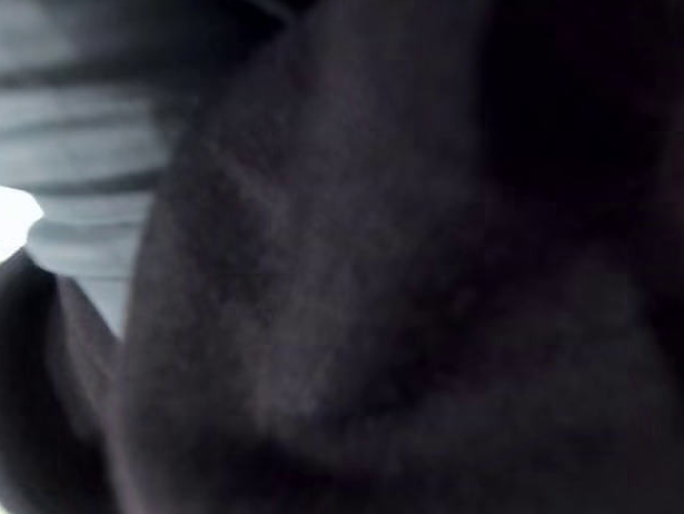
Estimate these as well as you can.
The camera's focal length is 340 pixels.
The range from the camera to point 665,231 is 59 millimetres.
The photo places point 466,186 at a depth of 53 millimetres.
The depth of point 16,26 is 70 millimetres.
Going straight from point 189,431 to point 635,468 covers 62 millimetres.
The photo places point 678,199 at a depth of 61 millimetres.
